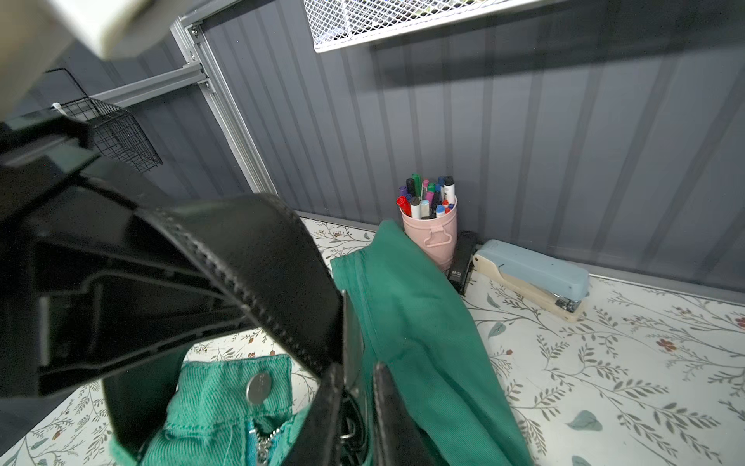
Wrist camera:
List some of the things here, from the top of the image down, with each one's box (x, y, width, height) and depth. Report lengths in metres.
marker pen: [443, 176, 13, 27]; 0.415 m
pink pen holder: [401, 197, 56, 74]; 0.423 m
marker pen: [410, 197, 11, 22]; 0.402 m
blue stapler: [473, 240, 116, 82]; 0.340 m

